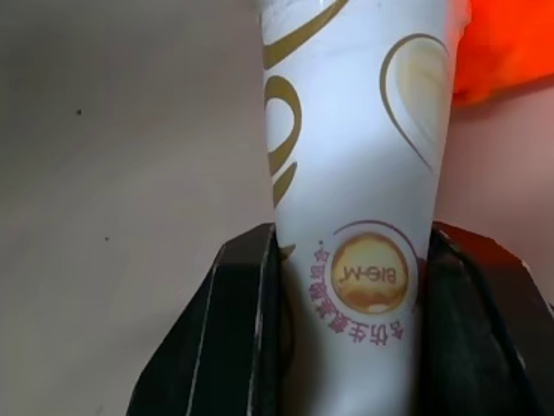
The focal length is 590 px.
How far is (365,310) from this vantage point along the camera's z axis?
7.5 cm

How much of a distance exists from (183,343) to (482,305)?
3.4 centimetres

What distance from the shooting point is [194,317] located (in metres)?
0.07

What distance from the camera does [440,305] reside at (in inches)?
2.87

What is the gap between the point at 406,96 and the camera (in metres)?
0.08

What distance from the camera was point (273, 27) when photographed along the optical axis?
0.09m

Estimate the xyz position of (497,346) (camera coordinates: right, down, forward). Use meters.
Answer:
(0.024, 0.015, 0.063)

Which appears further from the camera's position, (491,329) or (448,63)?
(448,63)

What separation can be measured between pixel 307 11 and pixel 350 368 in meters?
0.05

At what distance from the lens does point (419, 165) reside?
8.3 centimetres

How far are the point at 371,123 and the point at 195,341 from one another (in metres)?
0.04

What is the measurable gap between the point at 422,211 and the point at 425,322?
0.050 ft

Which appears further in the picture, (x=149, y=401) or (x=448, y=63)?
(x=448, y=63)

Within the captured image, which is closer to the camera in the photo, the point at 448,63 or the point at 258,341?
the point at 258,341

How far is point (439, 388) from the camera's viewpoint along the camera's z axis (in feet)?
0.24

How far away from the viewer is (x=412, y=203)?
0.265 feet

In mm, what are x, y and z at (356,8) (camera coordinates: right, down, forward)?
(12, -30, 87)

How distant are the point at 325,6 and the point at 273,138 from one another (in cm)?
2.1

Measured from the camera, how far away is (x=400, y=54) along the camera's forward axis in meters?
0.09

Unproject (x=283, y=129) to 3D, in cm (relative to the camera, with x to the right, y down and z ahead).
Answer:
(0.1, -1.2, 8.8)
